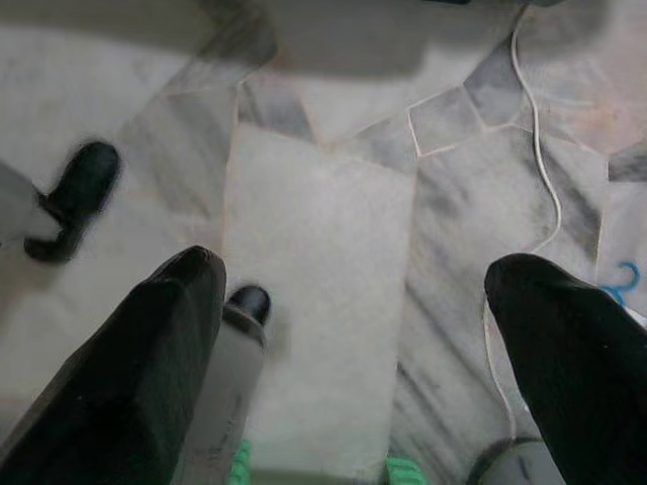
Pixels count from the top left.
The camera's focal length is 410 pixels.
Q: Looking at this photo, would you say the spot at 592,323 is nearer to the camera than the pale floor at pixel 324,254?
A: yes
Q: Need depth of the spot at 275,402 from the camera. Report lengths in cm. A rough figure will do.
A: The camera is 67 centimetres from the spot at 275,402.
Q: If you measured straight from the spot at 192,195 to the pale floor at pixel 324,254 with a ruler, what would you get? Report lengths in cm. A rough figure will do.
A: Close to 23 centimetres.
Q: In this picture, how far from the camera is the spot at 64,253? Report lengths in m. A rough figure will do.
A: About 0.62 metres from the camera.
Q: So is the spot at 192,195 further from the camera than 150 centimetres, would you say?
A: no
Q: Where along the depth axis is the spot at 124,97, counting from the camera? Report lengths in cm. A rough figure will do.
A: 64 centimetres, roughly.
